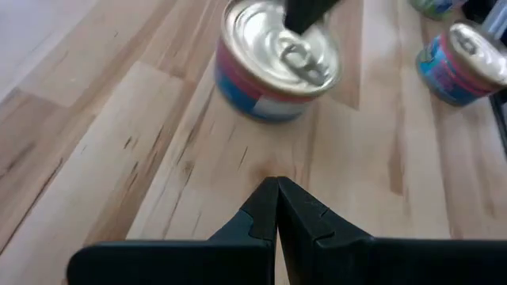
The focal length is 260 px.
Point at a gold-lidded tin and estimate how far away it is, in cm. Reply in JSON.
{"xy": [276, 58], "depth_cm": 15.5}
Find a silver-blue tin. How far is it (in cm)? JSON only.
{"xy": [467, 64], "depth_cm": 24.5}
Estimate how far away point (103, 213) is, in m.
0.13
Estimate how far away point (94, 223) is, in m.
0.13
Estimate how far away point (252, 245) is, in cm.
3.5
